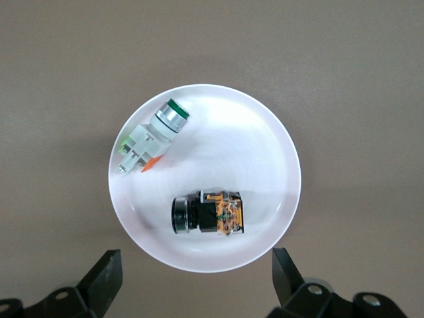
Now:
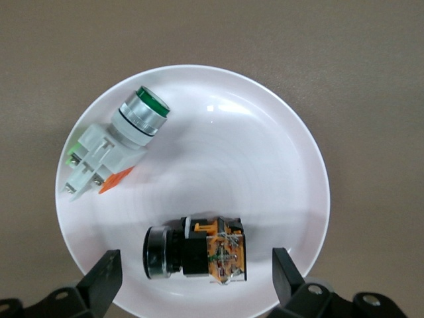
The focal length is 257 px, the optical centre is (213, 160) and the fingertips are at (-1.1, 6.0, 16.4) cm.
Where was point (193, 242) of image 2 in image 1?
[206, 206]
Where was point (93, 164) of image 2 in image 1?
[139, 151]
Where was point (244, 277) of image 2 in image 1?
[241, 231]
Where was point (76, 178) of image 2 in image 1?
[127, 161]
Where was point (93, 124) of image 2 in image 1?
[139, 124]
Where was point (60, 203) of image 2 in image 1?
[114, 180]
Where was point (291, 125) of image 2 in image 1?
[274, 125]
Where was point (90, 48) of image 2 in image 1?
[131, 71]
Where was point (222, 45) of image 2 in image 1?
[225, 69]
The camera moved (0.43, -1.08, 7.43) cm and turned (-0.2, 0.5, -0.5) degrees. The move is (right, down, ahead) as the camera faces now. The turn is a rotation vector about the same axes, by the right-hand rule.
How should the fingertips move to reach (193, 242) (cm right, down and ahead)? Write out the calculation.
Match in image 1: (206, 206)
Lens distortion: small
Without the rotation = (206, 206) rotated by (0.2, -0.5, 0.5) degrees = (203, 205)
Shift in y = 205 - 242 = -37 px
Pixels from centre = 205 - 160 = 45 px
Depth = (focal length * move down - pixels from centre * move ahead) / shift = (257 * (-1.08) - 45 * 7.43) / (-37) = (-277.56 - 334.35) / (-37) = -611.91 / (-37) = 16.5 cm
Right of the camera = (x - centre x) * depth / focal length = (193 - 213) * 16.5 / 257 = -1.3 cm
Down from the camera = (y - centre y) * depth / focal length = (242 - 160) * 16.5 / 257 = 5.3 cm
From the fingertips = (right, down, depth) - fingertips = (-1.3, 5.3, 16.5) - (-1.1, 6.0, 16.4) = (-0.2, -0.7, 0.1) cm
Between the fingers? yes
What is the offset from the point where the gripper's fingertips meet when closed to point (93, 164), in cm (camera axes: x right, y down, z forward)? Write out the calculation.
Match in image 1: (139, 151)
Lens distortion: small
Without the rotation = (139, 151) rotated by (0.2, -0.5, 0.5) degrees = (137, 149)
Shift in x = 137 - 93 = 44 px
Pixels from centre = 137 - 213 = -76 px
Depth = (focal length * move right - pixels from centre * move ahead) / shift = (257 * 0.43 - (-76) * 7.43) / 44 = (110.51 - (-564.68)) / 44 = 675.19 / 44 = 15.3 cm
Right of the camera = (x - centre x) * depth / focal length = (93 - 213) * 15.3 / 257 = -7.1 cm
Down from the camera = (y - centre y) * depth / focal length = (164 - 160) * 15.3 / 257 = 0.2 cm
From the fingertips = (right, down, depth) - fingertips = (-7.1, 0.2, 15.3) - (-1.1, 6.0, 16.4) = (-6.0, -5.8, -1.1) cm
Between the fingers? no
